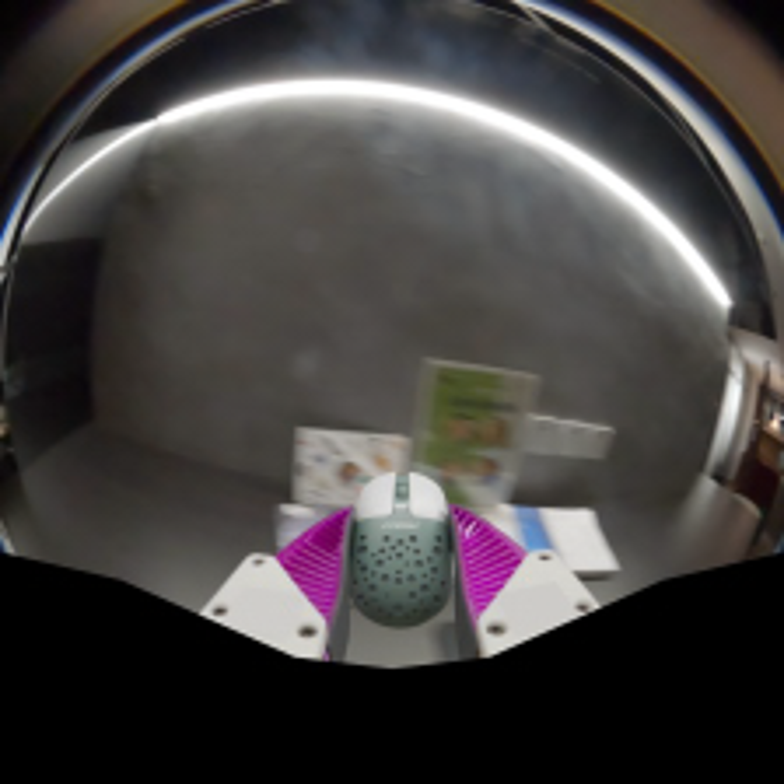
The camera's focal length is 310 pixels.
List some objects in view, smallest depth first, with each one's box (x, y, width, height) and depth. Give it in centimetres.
blue and white booklet: [483, 504, 137, 74], 51.6 cm
green picture card: [413, 360, 126, 148], 54.6 cm
white wall socket: [522, 416, 94, 42], 64.7 cm

